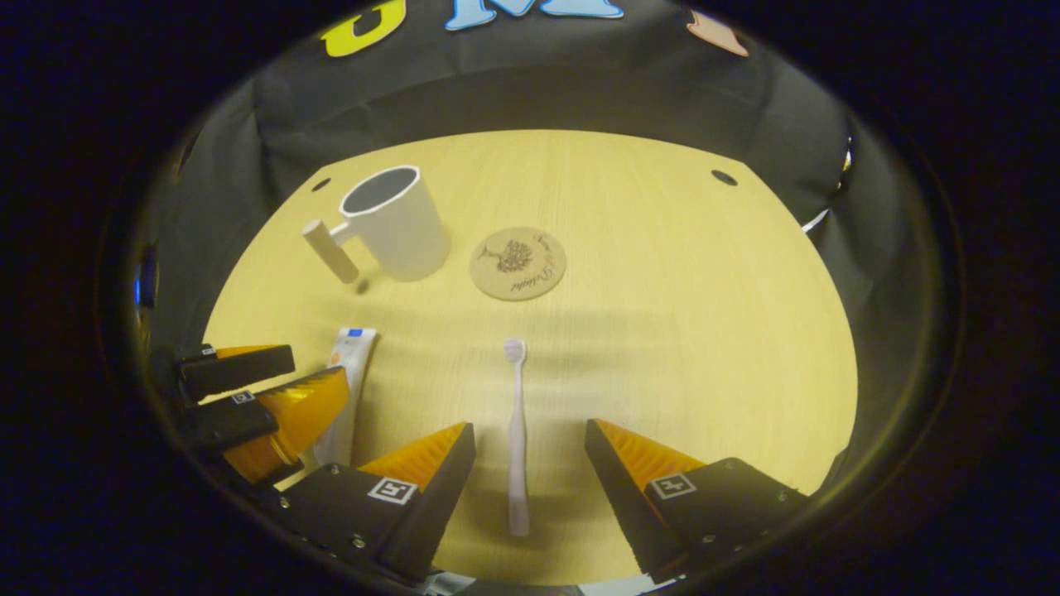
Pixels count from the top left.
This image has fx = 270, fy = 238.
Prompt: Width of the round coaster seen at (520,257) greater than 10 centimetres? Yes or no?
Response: No

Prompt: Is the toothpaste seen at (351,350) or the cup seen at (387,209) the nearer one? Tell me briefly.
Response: The cup, by the look of it.

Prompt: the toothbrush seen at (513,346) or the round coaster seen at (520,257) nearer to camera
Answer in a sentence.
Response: It's the toothbrush.

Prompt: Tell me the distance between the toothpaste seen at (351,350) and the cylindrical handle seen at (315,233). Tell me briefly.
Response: Looks like 9.9 centimetres.

